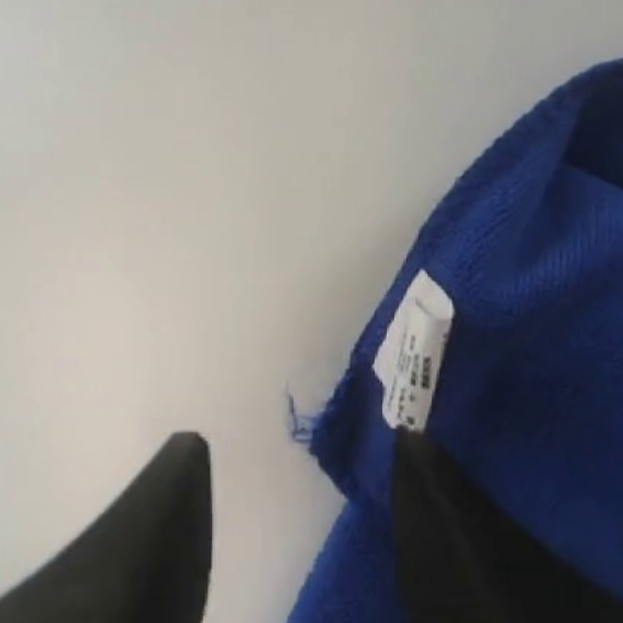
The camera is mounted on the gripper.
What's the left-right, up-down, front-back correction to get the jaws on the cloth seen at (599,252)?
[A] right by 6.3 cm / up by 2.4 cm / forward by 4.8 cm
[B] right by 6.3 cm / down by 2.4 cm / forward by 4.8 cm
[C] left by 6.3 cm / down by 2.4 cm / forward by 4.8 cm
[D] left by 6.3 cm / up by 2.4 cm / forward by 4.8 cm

A

